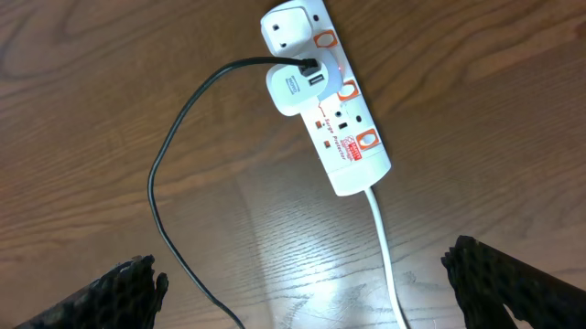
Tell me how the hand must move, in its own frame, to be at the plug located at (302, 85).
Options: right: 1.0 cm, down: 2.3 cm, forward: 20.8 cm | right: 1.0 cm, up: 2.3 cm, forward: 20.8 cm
right: 1.0 cm, up: 2.3 cm, forward: 20.8 cm
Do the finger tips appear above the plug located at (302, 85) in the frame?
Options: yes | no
no
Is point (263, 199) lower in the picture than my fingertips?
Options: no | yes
no
